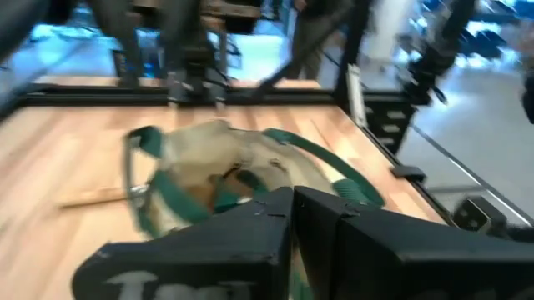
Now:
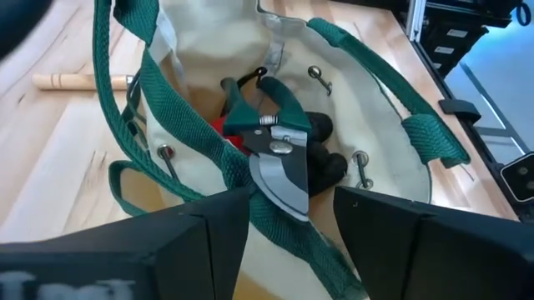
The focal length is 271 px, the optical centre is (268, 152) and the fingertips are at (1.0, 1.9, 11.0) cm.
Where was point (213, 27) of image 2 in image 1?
[200, 144]
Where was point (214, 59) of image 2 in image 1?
[202, 164]
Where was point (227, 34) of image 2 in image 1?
[210, 146]
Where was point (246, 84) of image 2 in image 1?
[228, 177]
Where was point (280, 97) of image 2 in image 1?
[253, 183]
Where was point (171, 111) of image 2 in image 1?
[178, 201]
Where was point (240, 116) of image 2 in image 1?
[225, 199]
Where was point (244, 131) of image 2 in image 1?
[228, 208]
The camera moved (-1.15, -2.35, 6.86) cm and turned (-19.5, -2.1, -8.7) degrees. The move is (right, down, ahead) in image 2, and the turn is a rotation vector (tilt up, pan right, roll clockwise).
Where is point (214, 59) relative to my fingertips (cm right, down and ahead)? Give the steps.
In image 1: (202, 164)
Lens distortion: small
Corrected for the turn = (202, 164) rotated by (19.5, 2.1, 8.7) degrees = (216, 60)
Disparity in x = 216 - 214 = 2 px, too small to triangulate
Estimated depth ≈ 20.7 cm
Right of the camera = (x - centre x) * depth / focal length = (214 - 268) * 20.7 / 271 = -4.1 cm
Down from the camera = (y - centre y) * depth / focal length = (59 - 152) * 20.7 / 271 = -7.1 cm
Offset = (right, down, depth) - fingertips = (-4.1, -7.1, 20.7) - (1.0, 1.9, 11.0) = (-5.1, -9.0, 9.7) cm
Would closing now pinch that exact spot? no
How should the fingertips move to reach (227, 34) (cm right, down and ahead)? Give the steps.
In image 1: (210, 146)
Lens distortion: small
Corrected for the turn = (210, 146) rotated by (19.5, 2.1, 8.7) degrees = (225, 41)
Disparity in y = 41 - 34 = 7 px, too small to triangulate
Estimated depth ≈ 20.6 cm
Right of the camera = (x - centre x) * depth / focal length = (227 - 268) * 20.6 / 271 = -3.1 cm
Down from the camera = (y - centre y) * depth / focal length = (34 - 152) * 20.6 / 271 = -9.0 cm
Offset = (right, down, depth) - fingertips = (-3.1, -9.0, 20.6) - (1.0, 1.9, 11.0) = (-4.1, -10.9, 9.6) cm
Would closing now pinch that exact spot? no
